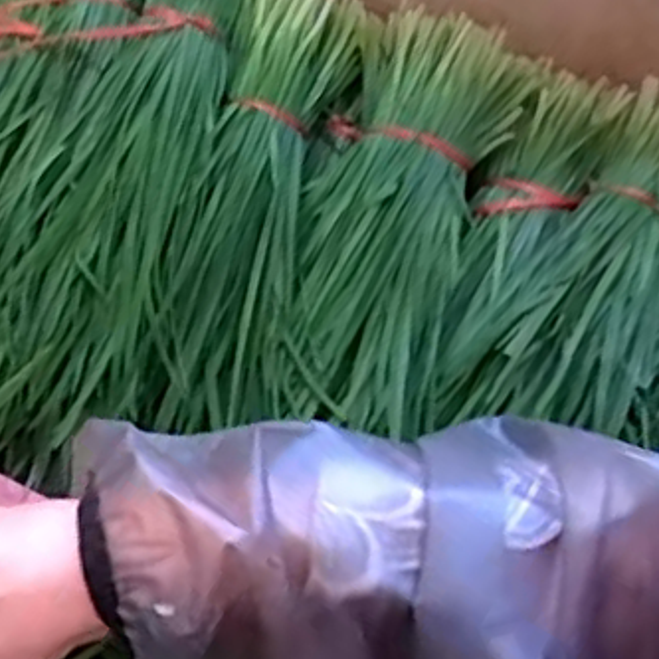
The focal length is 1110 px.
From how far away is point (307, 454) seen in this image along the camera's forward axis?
381 mm

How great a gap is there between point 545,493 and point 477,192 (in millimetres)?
652

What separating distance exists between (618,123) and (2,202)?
0.552 metres

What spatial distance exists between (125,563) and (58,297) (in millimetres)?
593

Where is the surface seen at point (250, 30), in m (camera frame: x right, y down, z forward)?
(-0.073, -0.274, 0.992)

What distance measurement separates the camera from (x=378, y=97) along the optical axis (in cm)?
102.6

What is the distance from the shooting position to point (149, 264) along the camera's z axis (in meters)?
0.912

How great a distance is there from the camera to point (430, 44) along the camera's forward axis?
3.228 feet

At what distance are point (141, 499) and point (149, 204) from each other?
0.610 meters

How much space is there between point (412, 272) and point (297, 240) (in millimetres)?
102

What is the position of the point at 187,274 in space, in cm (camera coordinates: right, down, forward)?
(-12.0, -4.7, 92.1)

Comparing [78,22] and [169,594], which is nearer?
[169,594]

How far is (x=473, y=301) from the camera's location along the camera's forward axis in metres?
0.950

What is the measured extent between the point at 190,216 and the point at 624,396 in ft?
1.240

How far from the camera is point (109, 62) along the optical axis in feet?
3.144

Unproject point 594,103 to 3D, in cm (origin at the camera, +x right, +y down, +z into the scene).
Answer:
(23.8, -20.5, 101.0)

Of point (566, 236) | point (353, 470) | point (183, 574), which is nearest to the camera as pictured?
point (183, 574)

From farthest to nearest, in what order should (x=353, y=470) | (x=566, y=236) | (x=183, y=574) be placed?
(x=566, y=236) > (x=353, y=470) > (x=183, y=574)

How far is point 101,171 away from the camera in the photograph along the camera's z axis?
92.4 centimetres

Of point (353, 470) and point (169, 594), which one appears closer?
point (169, 594)

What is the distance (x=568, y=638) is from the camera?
35.3 centimetres

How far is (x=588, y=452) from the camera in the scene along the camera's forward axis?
0.380 meters
